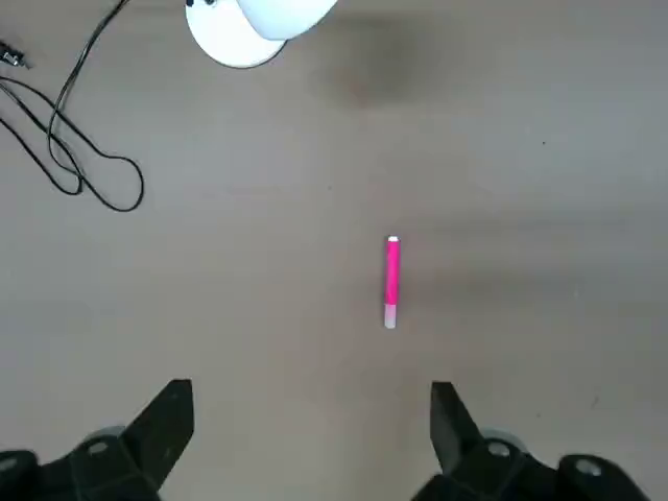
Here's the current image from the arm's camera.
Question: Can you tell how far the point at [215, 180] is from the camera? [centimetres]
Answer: It's about 56.7 centimetres away.

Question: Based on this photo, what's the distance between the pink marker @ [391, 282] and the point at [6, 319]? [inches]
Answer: They're about 22.8 inches apart.

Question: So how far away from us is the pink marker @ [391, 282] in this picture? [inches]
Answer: About 22.7 inches.

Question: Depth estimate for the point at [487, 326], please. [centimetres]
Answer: Around 59.2 centimetres.

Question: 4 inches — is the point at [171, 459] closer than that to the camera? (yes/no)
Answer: No.

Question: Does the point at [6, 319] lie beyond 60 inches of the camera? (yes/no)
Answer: No.

